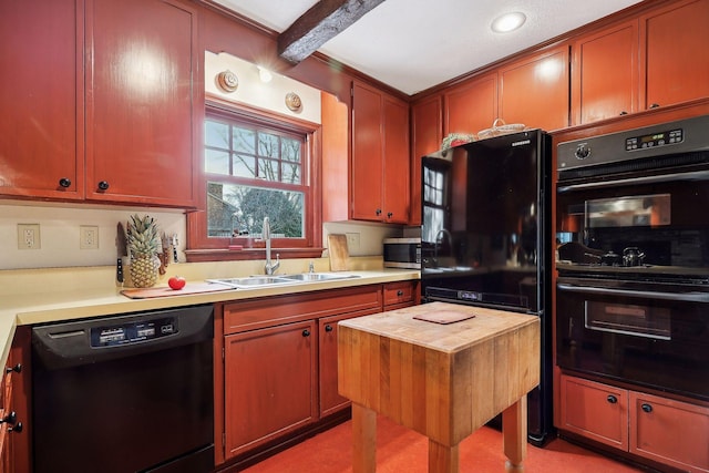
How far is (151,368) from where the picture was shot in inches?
59.5

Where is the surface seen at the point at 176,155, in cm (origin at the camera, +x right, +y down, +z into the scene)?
(-89, -41, 180)

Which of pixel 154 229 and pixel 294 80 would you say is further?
pixel 294 80

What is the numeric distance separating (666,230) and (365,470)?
1.73 metres

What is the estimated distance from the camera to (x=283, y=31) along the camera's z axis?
2154mm

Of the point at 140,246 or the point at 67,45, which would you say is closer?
the point at 67,45

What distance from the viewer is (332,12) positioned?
1828 mm

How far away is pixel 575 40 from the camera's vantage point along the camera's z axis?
7.32 feet

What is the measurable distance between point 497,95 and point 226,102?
192cm

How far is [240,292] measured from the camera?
1739 mm

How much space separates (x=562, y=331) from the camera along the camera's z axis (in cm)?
202

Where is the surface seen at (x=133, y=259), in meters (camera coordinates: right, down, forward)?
(-1.13, 0.12, 1.83)

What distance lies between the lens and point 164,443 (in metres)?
1.55

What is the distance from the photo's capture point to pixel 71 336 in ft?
4.26

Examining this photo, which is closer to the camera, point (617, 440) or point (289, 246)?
point (617, 440)

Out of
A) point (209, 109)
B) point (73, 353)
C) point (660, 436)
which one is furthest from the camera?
point (209, 109)

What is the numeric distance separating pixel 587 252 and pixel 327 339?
60.1 inches

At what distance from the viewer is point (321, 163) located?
2941mm

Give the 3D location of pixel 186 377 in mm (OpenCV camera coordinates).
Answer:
(-748, 627, 1599)

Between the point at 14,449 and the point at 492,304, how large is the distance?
7.33 feet

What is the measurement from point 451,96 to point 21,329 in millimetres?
2948

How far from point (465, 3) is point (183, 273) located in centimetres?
221

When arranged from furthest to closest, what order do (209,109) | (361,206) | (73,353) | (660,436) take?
(361,206), (209,109), (660,436), (73,353)
